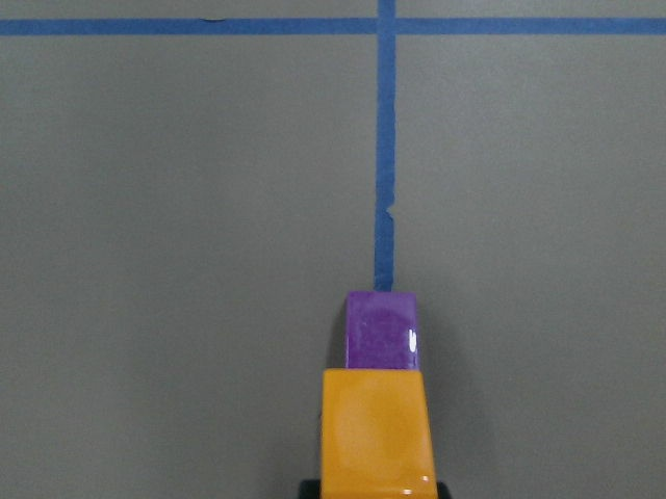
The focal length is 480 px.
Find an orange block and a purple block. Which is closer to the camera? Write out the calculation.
Orange block: at (375, 431), depth ≈ 14.9 cm
Purple block: at (383, 331), depth ≈ 20.1 cm
Depths: 14.9 < 20.1
Closer: orange block
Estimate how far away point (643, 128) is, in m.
0.246
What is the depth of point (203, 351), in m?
0.234
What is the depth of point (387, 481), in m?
0.140
